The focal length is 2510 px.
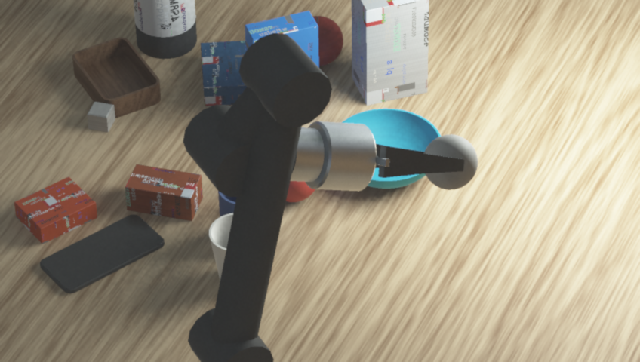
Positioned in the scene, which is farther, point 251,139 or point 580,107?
point 580,107

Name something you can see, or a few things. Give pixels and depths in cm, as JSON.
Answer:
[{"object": "ball", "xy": [455, 151], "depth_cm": 299.5}, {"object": "box", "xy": [222, 72], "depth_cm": 355.5}]

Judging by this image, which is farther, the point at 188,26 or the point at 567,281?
the point at 188,26

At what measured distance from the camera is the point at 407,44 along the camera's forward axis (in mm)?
3497

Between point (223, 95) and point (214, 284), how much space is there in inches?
14.49

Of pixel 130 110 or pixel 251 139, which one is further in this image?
pixel 130 110

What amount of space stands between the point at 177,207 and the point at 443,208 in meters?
0.357

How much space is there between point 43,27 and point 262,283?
894 mm

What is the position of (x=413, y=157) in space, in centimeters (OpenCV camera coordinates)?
(10.9, -2.8, 294.9)

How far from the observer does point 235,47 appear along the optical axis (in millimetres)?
3596

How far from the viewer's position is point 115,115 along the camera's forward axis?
139.05 inches

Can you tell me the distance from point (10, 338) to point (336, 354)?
0.417 metres

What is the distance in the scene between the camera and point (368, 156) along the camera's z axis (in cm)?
292.8

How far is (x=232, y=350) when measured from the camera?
9.774 feet

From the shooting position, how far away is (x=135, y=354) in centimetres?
318.1

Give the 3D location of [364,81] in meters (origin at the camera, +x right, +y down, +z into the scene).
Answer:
(0.062, -0.140, 3.531)

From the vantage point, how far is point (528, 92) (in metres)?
3.563

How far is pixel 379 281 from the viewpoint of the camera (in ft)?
10.743
